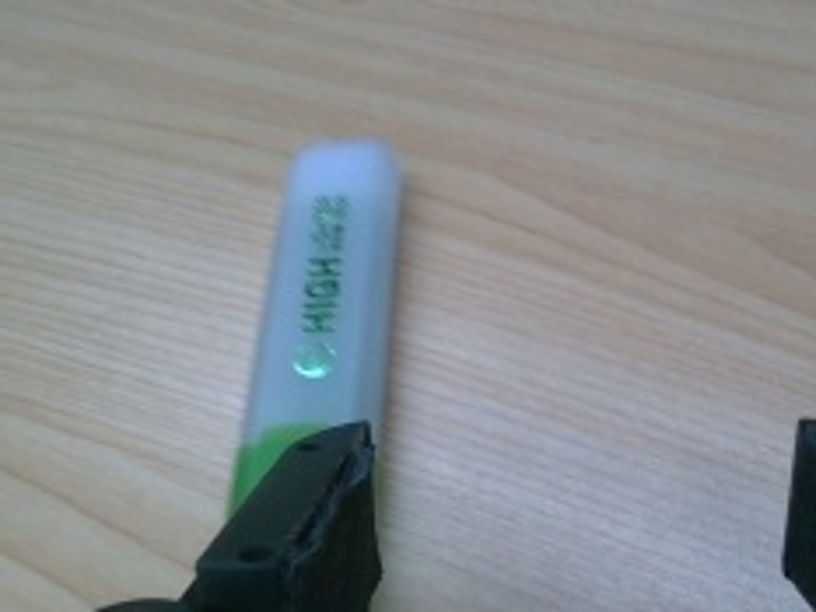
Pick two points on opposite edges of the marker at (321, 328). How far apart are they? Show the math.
True span ≈ 2.5 cm
Edges: (260, 317), (391, 341)
Span in the image = sqrt((391 - 260)^2 + (341 - 317)^2) = 133 px
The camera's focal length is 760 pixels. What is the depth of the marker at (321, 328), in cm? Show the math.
Depth = focal length * true span / span in the image = 760 * 2.5 / 133 = 14.3 cm
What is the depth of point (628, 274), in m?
0.165
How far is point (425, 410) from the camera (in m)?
0.149
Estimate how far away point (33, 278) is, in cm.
17.2
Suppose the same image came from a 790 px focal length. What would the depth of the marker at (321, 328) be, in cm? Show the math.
Depth = focal length * true span / span in the image = 790 * 2.5 / 133 = 14.8 cm
